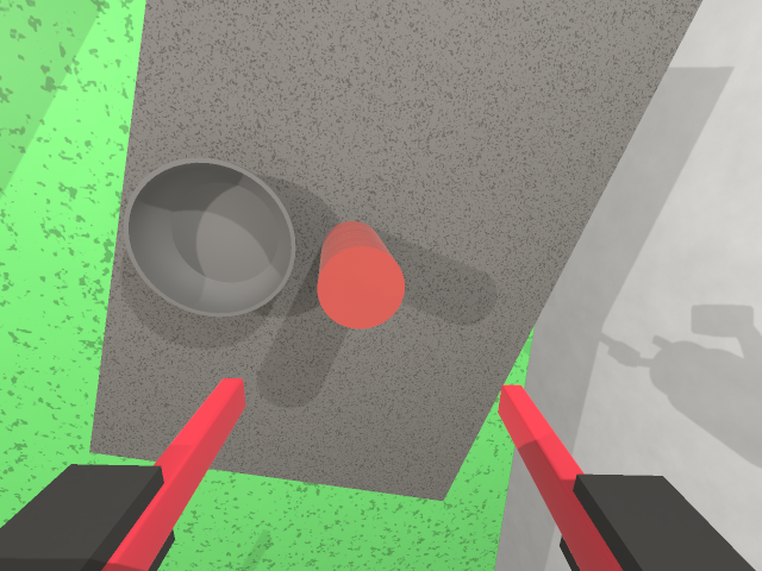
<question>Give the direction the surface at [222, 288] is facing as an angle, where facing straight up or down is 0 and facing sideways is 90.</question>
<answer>46°.</answer>
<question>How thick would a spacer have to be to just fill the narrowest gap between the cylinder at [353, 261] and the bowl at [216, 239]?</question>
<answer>1.7 cm.</answer>
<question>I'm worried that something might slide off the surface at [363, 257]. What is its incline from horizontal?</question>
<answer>0°.</answer>
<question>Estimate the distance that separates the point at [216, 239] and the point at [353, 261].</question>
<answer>12.2 cm.</answer>
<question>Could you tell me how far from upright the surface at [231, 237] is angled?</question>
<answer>90°.</answer>
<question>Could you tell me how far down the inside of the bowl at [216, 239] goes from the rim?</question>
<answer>2.8 cm.</answer>
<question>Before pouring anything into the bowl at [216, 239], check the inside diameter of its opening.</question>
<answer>9.6 cm.</answer>
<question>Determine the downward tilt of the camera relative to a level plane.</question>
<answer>69°.</answer>
